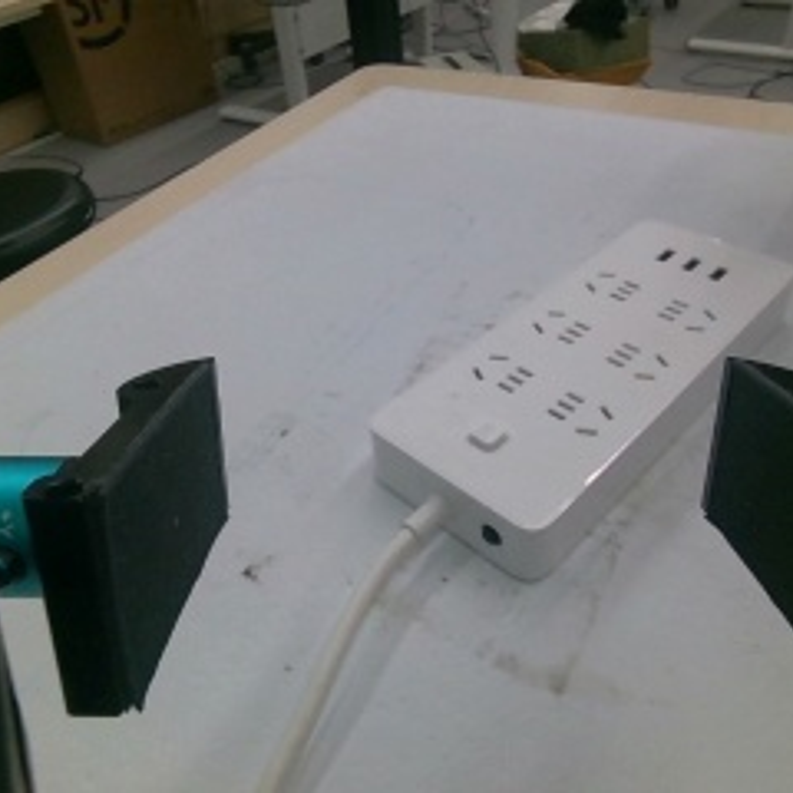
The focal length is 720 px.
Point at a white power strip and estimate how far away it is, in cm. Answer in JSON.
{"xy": [527, 434], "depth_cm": 27.6}
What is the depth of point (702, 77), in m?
2.514
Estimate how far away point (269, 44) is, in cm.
286.4
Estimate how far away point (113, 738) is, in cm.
22.9
